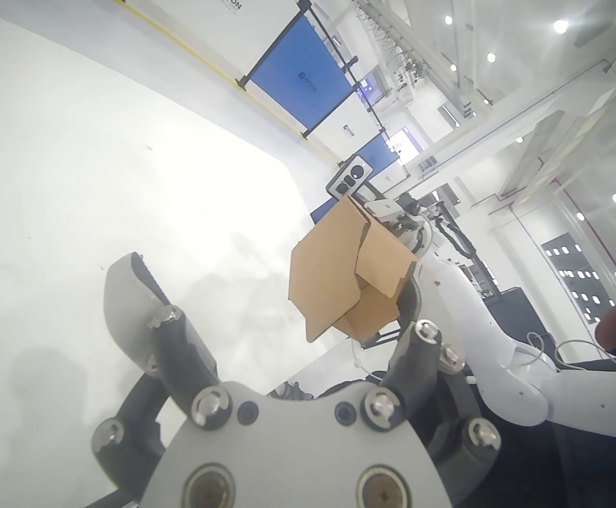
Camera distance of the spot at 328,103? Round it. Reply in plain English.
Maybe 3.5 meters.

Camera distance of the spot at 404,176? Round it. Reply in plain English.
Maybe 5.7 meters.

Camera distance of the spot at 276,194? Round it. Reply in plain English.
Maybe 0.6 meters.

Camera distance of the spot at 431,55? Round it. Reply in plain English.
Maybe 4.8 meters.

